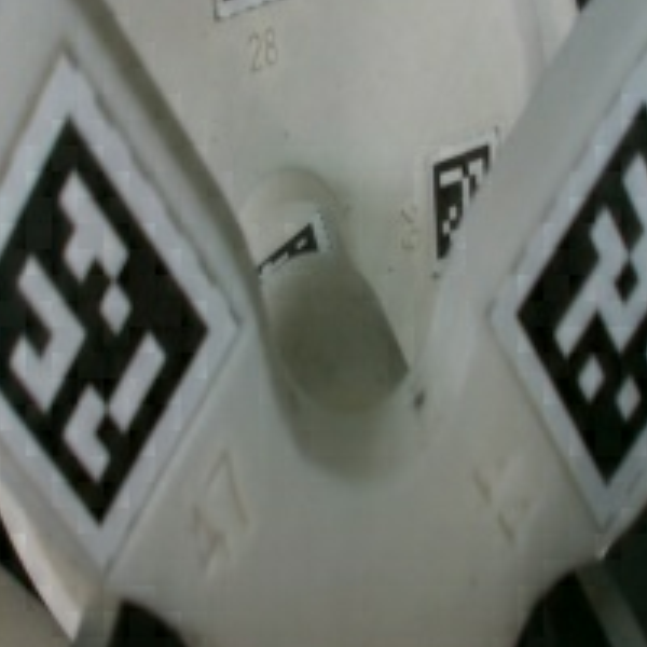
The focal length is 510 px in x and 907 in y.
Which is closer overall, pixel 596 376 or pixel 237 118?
pixel 596 376

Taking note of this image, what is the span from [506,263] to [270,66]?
11.4 centimetres

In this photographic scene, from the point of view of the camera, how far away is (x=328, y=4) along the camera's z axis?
15.9 centimetres

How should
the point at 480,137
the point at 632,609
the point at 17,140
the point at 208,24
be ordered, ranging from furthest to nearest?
the point at 632,609 > the point at 480,137 > the point at 208,24 > the point at 17,140

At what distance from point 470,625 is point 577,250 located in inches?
1.25

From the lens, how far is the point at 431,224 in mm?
179

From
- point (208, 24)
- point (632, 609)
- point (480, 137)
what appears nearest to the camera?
point (208, 24)

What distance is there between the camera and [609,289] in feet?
0.20

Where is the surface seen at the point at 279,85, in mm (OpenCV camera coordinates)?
(-14, -42, 161)

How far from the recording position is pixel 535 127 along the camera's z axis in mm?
63

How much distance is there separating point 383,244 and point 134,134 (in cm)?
13.1

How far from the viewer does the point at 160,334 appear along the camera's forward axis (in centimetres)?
5.8

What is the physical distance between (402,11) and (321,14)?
0.03m

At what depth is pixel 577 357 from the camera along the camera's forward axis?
64 millimetres

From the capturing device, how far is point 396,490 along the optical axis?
66 mm

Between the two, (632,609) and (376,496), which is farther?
(632,609)

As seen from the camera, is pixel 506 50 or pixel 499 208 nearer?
pixel 499 208

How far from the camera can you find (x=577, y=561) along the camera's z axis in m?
0.07

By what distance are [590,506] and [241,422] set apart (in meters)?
0.05

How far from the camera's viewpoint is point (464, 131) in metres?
0.17

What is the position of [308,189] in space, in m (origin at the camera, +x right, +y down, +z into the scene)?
(-0.005, -0.025, 0.167)

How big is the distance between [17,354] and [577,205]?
6.3 centimetres

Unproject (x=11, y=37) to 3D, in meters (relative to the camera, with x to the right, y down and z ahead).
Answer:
(-0.031, -0.016, 0.050)
